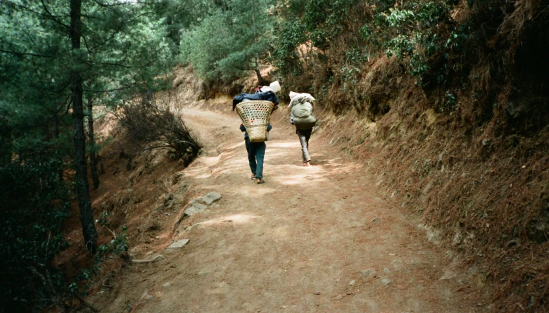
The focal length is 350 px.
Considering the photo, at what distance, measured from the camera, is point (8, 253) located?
5453 mm

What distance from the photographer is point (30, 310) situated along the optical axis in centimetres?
800

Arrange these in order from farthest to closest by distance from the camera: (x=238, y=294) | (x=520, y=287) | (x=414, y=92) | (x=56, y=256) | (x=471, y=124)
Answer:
(x=56, y=256)
(x=414, y=92)
(x=471, y=124)
(x=238, y=294)
(x=520, y=287)

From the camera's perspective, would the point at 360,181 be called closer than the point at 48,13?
Yes

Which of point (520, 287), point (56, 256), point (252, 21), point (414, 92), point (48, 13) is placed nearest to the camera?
point (520, 287)

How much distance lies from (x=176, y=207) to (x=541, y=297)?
7.71m

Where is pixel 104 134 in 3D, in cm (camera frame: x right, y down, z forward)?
(-1432, -185, 2930)

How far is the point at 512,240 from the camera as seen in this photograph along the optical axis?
3.73 m

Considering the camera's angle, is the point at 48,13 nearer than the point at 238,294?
No

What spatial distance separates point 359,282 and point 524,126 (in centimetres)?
289

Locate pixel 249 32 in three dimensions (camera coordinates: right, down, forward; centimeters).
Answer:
(-150, -738, 2069)

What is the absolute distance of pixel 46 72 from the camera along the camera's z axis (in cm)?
911

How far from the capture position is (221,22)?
23047 mm

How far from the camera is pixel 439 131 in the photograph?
6289 millimetres

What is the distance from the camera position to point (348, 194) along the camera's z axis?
23.7 ft

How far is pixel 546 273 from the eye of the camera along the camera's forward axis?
3.14 metres

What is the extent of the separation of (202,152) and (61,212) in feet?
26.7

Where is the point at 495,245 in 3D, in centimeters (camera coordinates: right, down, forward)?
(245, 98, 387)

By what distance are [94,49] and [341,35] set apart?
817 centimetres

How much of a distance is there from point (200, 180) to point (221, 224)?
3868 millimetres

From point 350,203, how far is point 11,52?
8615mm

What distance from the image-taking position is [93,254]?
10.8m
